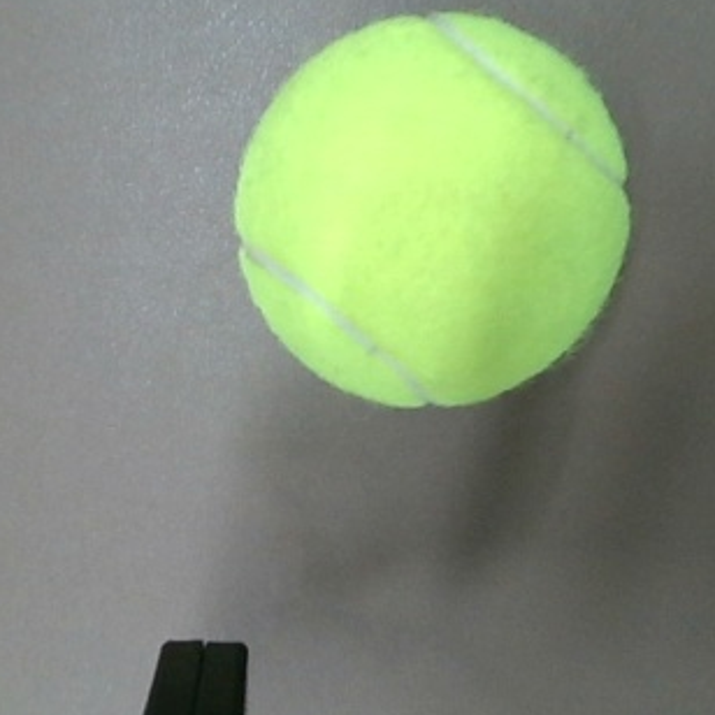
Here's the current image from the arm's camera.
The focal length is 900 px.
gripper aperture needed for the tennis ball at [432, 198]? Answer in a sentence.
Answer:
The tennis ball at [432, 198] measures 0.06 meters across.
